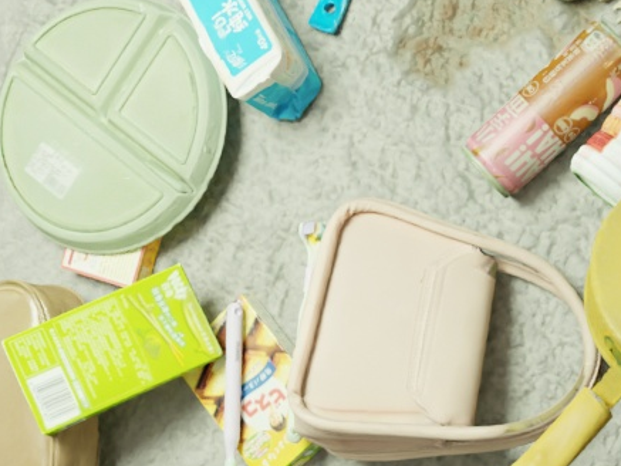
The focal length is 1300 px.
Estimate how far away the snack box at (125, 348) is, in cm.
106.1
